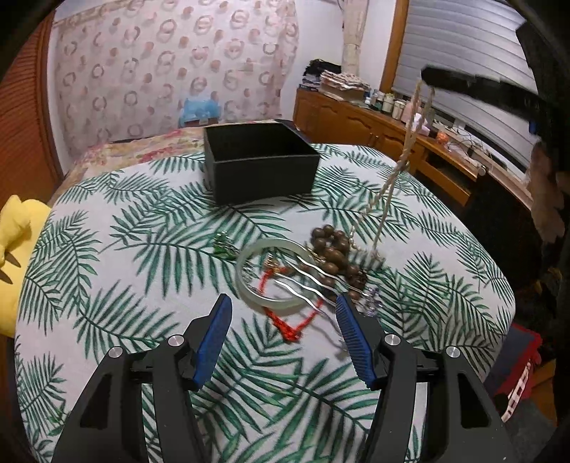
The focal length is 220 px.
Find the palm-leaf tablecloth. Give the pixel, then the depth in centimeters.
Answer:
[118,249], 17.8 centimeters

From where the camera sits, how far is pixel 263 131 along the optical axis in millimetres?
314

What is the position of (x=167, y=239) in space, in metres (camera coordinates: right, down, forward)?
(-0.117, -0.003, 0.198)

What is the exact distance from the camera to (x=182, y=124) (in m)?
1.55

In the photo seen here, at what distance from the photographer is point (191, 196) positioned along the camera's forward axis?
25.0 cm

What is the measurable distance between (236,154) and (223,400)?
0.32 meters

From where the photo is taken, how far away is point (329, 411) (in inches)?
4.57

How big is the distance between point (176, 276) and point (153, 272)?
0.92 inches

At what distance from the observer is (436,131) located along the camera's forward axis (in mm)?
1121

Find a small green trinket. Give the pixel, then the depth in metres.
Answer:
[223, 245], 0.203 metres

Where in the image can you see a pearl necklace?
(395, 175)

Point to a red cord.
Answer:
(295,326)

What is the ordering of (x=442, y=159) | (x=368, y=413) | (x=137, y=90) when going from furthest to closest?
(x=137, y=90) > (x=442, y=159) > (x=368, y=413)

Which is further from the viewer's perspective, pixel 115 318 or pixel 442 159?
pixel 442 159

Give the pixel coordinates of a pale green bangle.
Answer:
(276,272)

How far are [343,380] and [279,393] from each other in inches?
1.85

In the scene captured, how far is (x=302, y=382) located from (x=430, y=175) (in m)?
1.29

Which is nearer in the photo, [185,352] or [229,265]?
[185,352]

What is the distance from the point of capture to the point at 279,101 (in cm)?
186.9

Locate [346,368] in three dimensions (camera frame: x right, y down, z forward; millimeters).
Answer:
(46, 94, 140)

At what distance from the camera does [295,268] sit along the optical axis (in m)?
0.19

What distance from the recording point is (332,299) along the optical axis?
7.06 inches

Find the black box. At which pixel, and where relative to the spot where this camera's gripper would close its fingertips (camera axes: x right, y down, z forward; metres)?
(262,162), offset (-0.024, -0.120, 0.091)
